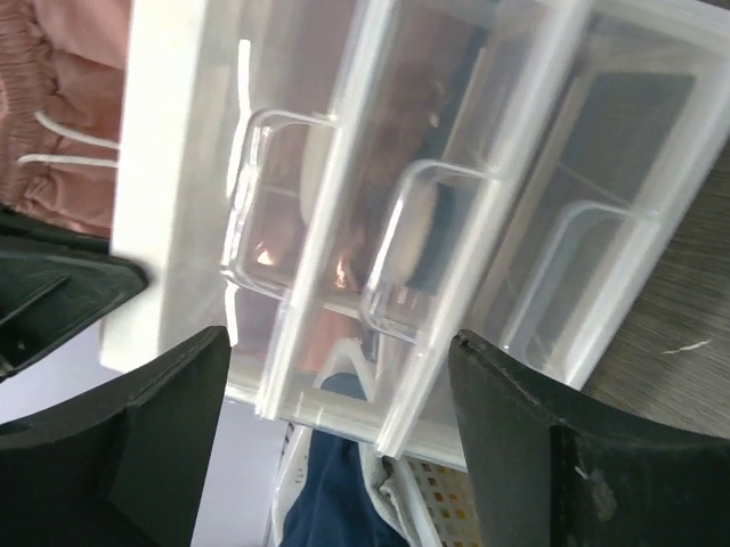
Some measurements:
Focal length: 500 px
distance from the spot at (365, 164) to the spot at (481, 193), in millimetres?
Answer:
48 mm.
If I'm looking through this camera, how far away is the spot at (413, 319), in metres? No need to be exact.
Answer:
0.23 m.
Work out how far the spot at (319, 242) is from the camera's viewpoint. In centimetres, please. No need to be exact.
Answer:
21 cm.
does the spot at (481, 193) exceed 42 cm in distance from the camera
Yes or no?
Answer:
No.
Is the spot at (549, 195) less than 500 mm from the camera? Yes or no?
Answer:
Yes.
